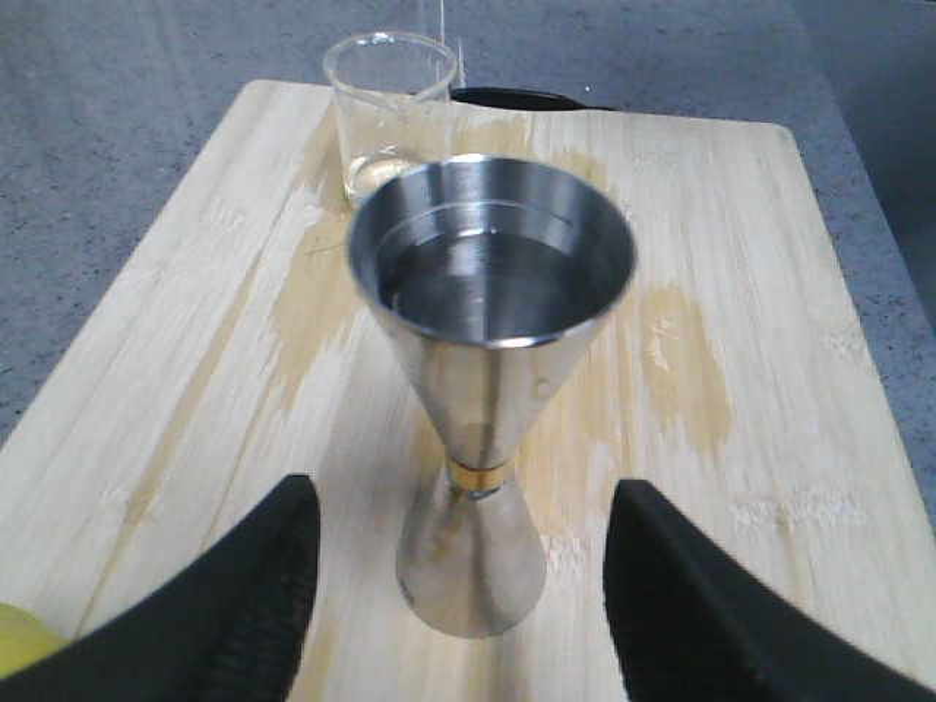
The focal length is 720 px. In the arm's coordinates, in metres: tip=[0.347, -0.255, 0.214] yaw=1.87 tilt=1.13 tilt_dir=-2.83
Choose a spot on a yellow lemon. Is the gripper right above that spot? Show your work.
Yellow lemon: pixel (27, 642)
Spot straight below the gripper: (463, 699)
Error right in the image ~ -0.085 m
Error up in the image ~ -0.004 m
Image right, in the arm's axes = (cos(yaw), sin(yaw)) = (cos(1.87), sin(1.87)) = (-0.295, 0.956)
Image up, in the arm's axes = (-sin(yaw), cos(yaw)) = (-0.956, -0.295)
Move = error right * image right + error up * image up = -0.085 * (-0.295, 0.956) + (-0.004) * (-0.956, -0.295) = (0.029, -0.080) m
New position = tip + move = (0.347, -0.255) + (0.029, -0.080) = (0.376, -0.335) m
Length of the move = sqrt(0.029**2 + (-0.080)**2) = 0.085 m
Lined up (within 0.02 m)? 0.085 >= 0.02, so no
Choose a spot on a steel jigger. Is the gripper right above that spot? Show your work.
Steel jigger: pixel (492, 263)
Spot straight below the gripper: (463, 699)
Error right in the image ~ 0.005 m
Error up in the image ~ 0.050 m
Image right, in the arm's axes = (cos(yaw), sin(yaw)) = (cos(1.87), sin(1.87)) = (-0.295, 0.956)
Image up, in the arm's axes = (-sin(yaw), cos(yaw)) = (-0.956, -0.295)
Move = error right * image right + error up * image up = 0.005 * (-0.295, 0.956) + 0.050 * (-0.956, -0.295) = (-0.049, -0.010) m
New position = tip + move = (0.347, -0.255) + (-0.049, -0.010) = (0.298, -0.265) m
Length of the move = sqrt((-0.049)**2 + (-0.010)**2) = 0.050 m
Lined up (within 0.02 m)? 0.050 >= 0.02, so no
